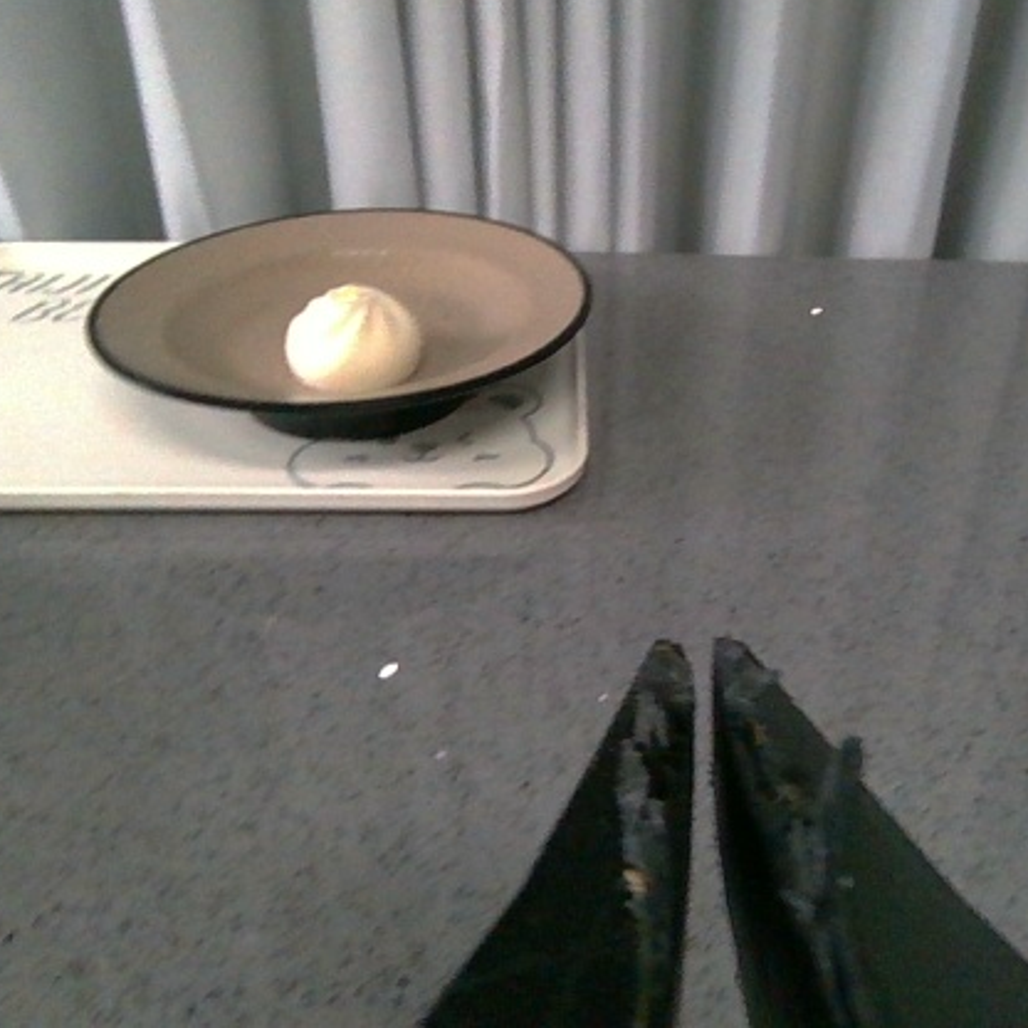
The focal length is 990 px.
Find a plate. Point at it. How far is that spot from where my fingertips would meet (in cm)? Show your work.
Where the fingertips would meet: at (673, 667), depth ≈ 10.0 cm
Plate: at (191, 324), depth ≈ 46.8 cm
Forward = object depth - fingertip depth = 46.8 - 10.0 = 36.8 cm
Right of the fingertips ≈ -20.1 cm
Down from the fingertips ≈ -8.1 cm
Straight-line distance = √(forward² + right² + down²) = √(36.8² + (-20.1)² + (-8.1)²) = 42.7 cm
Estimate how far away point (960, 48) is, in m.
0.582
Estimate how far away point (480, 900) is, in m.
0.255
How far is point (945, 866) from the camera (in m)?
0.268
